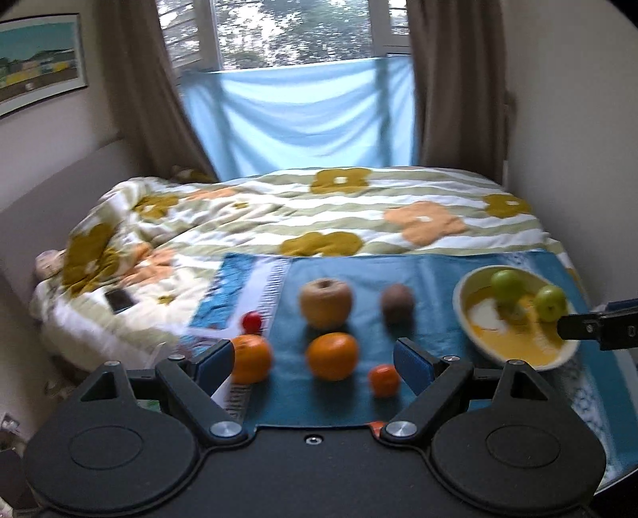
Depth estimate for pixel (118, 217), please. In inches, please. 35.5 in
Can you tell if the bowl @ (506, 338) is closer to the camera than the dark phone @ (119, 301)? Yes
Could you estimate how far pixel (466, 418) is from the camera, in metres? 0.060 m
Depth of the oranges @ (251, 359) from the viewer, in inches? 12.4 in
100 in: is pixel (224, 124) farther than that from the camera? No
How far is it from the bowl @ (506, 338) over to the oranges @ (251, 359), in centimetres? 32.2 cm
